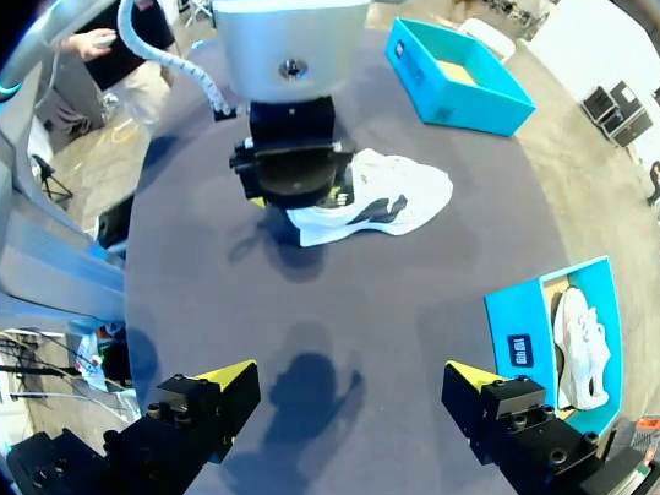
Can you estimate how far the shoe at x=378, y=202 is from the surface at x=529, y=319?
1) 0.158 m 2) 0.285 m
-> 2) 0.285 m
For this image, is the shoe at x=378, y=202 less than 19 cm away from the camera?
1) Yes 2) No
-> 2) No
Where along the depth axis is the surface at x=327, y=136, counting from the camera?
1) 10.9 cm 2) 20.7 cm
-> 2) 20.7 cm
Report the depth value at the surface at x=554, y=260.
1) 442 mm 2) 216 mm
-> 1) 442 mm
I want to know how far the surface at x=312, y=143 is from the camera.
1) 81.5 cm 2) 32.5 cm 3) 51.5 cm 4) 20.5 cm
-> 4) 20.5 cm
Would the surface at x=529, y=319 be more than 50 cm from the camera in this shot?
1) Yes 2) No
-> 2) No
